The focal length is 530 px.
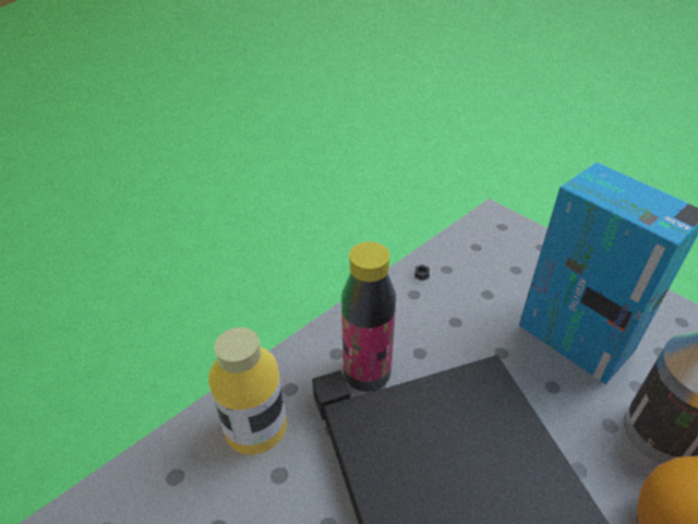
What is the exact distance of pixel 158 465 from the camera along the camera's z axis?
1.393ft

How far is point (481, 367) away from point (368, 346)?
108mm

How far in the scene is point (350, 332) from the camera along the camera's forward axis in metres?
0.42

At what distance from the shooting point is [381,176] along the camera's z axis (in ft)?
6.26

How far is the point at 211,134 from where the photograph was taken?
213.5 cm

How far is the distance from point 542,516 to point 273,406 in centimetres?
20.8

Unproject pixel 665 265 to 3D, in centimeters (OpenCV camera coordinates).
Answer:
(23.1, 0.3, 37.2)

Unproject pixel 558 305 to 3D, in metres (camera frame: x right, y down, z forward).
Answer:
(0.190, 0.039, 0.469)

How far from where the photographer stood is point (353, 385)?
47.0cm

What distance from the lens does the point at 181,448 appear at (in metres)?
0.43

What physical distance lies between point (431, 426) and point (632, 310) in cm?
18.6

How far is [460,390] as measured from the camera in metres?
0.44

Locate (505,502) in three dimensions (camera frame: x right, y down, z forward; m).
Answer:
(0.111, 0.171, 0.370)

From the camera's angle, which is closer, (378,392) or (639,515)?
(639,515)

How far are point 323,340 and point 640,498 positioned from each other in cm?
29.2

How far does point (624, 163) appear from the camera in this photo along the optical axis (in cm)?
197.6

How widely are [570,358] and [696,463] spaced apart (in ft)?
0.51

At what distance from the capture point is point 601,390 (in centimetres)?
46.4

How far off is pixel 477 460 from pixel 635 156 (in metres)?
2.00
